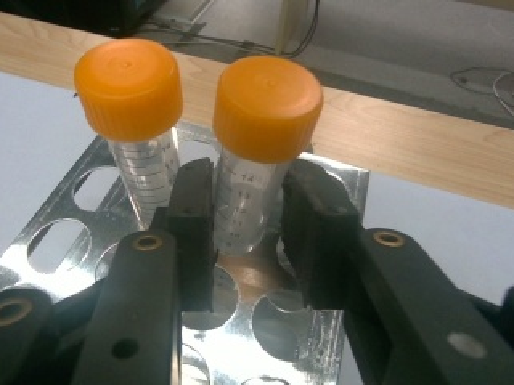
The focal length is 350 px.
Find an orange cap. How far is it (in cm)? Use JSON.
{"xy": [127, 82], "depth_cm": 6.5}
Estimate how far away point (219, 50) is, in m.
1.497
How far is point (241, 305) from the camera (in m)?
0.096
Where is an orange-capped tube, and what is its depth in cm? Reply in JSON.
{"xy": [269, 93], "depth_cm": 6.5}
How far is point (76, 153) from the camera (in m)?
0.225
